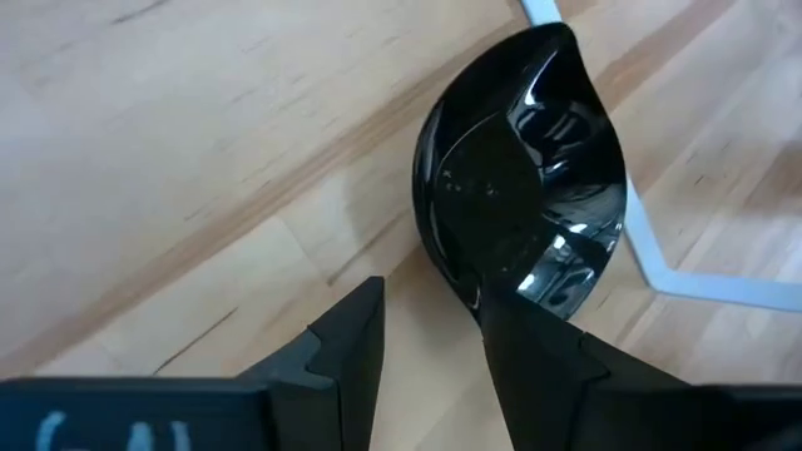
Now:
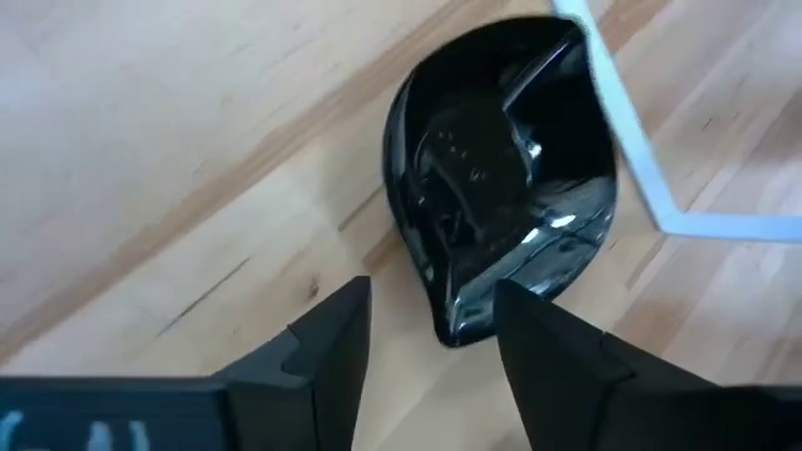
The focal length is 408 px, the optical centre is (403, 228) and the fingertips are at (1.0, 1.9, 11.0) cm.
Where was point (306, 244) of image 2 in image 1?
[295, 297]
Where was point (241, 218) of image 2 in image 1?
[229, 268]
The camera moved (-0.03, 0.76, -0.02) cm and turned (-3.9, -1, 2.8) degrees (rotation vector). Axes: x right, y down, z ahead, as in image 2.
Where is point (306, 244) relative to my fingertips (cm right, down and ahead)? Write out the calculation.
Same point in image 1: (295, 297)
Lens distortion: small
With the camera's turn undone = (295, 297) rotated by (3.9, 1, -2.8) degrees = (306, 273)
Disparity in y = 273 - 244 = 29 px
Pixels from centre = 273 - 228 = 45 px
Depth = (focal length * move down - pixels from centre * move ahead) / disparity = (408 * 0.76 - 45 * (-0.02)) / 29 = (310.08 - (-0.9)) / 29 = 310.98 / 29 = 10.7 cm
Right of the camera = (x - centre x) * depth / focal length = (306 - 403) * 10.7 / 408 = -2.5 cm
Down from the camera = (y - centre y) * depth / focal length = (244 - 228) * 10.7 / 408 = 0.4 cm
Offset = (right, down, depth) - fingertips = (-2.5, 0.4, 10.7) - (1.0, 1.9, 11.0) = (-3.5, -1.5, -0.3) cm
Between the fingers? maybe
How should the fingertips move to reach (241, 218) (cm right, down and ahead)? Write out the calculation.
Same point in image 1: (229, 268)
Lens distortion: small
With the camera's turn undone = (229, 268) rotated by (3.9, 1, -2.8) degrees = (240, 248)
Disparity in y = 248 - 218 = 30 px
Pixels from centre = 248 - 228 = 20 px
Depth = (focal length * move down - pixels from centre * move ahead) / disparity = (408 * 0.76 - 20 * (-0.02)) / 30 = (310.08 - (-0.4)) / 30 = 310.48 / 30 = 10.3 cm
Right of the camera = (x - centre x) * depth / focal length = (241 - 403) * 10.3 / 408 = -4.1 cm
Down from the camera = (y - centre y) * depth / focal length = (218 - 228) * 10.3 / 408 = -0.3 cm
Offset = (right, down, depth) - fingertips = (-4.1, -0.3, 10.3) - (1.0, 1.9, 11.0) = (-5.1, -2.2, -0.7) cm
Between the fingers? no
